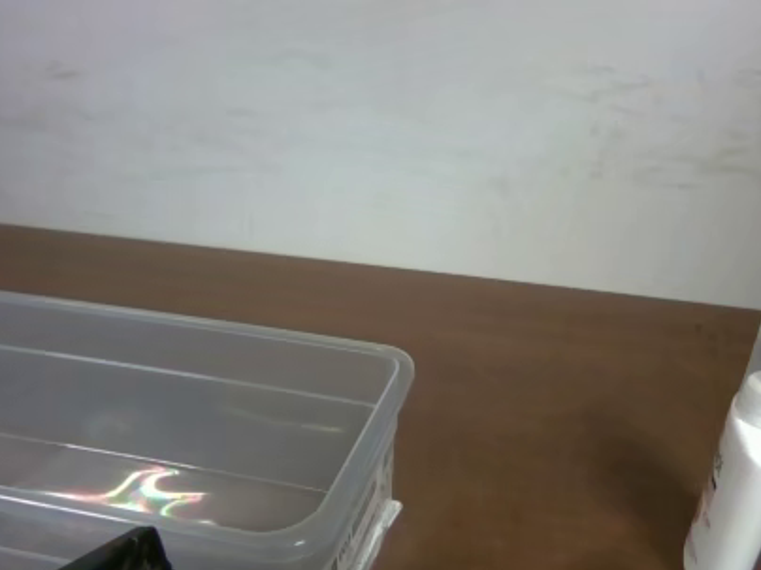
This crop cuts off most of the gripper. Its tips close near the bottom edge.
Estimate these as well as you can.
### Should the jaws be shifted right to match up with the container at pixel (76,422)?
no

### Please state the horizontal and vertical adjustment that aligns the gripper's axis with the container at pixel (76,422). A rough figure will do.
23 cm to the left; 13 cm down

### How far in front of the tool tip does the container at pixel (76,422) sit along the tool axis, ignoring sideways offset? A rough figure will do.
~24 cm

